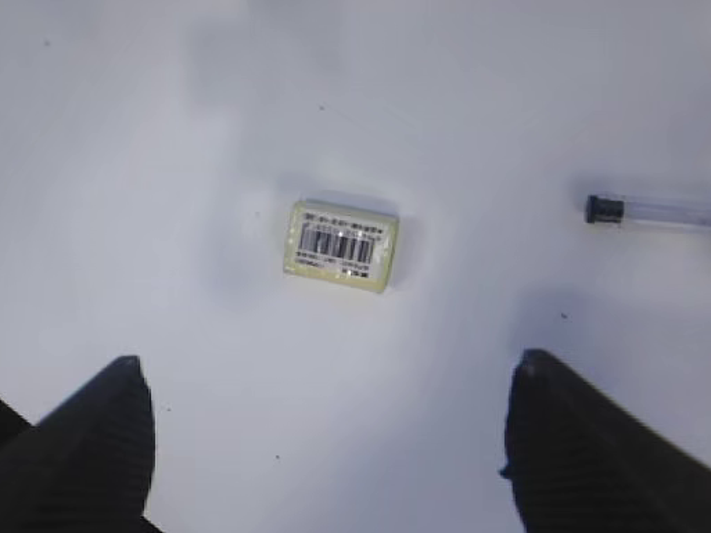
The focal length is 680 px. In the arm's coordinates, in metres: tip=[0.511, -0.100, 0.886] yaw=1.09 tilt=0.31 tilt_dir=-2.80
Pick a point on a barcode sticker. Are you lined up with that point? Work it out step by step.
Barcode sticker: at (343, 245)
Where the gripper would land: (381, 258)
Gap right in the picture ≈ -0.012 m
Gap up in the picture ≈ 0.003 m
Picture right, in the arm's axes = (cos(yaw), sin(yaw)) = (cos(1.09), sin(1.09)) = (0.462, 0.887)
Picture up, in the arm's axes = (-sin(yaw), cos(yaw)) = (-0.887, 0.462)
Move = gap right × picture right + gap up × picture up = -0.012 × (0.462, 0.887) + 0.003 × (-0.887, 0.462) = (-0.008, -0.009) m
Target = tip + move = (0.511, -0.100) + (-0.008, -0.009) = (0.503, -0.109) m
Length of the move = √((-0.008)² + (-0.009)²) = 0.012 m
Lined up (within 0.02 m)? 0.012 < 0.02, so yes
